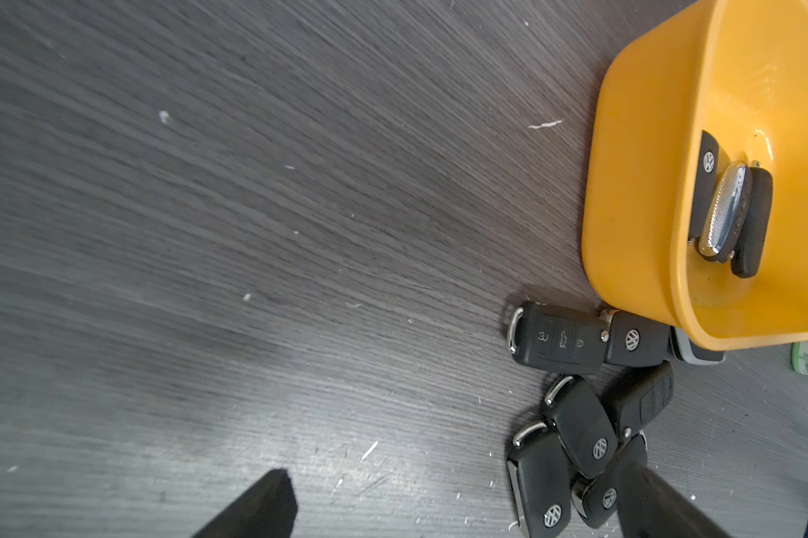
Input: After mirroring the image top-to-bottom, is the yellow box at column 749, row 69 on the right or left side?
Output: right
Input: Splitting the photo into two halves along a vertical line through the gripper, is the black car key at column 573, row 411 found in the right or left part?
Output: right
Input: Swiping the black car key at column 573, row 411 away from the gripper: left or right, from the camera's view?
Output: right
